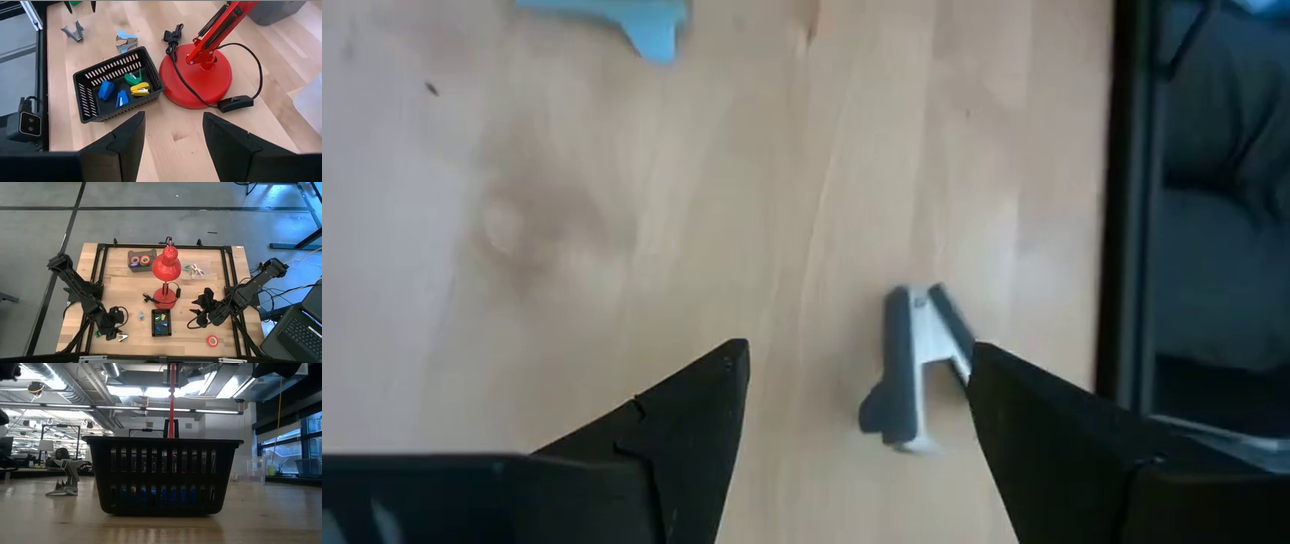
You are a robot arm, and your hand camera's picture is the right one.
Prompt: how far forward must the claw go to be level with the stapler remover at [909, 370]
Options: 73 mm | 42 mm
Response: 42 mm

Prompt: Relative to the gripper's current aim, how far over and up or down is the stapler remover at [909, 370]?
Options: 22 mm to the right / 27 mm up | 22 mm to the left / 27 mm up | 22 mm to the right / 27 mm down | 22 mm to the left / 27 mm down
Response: 22 mm to the right / 27 mm down

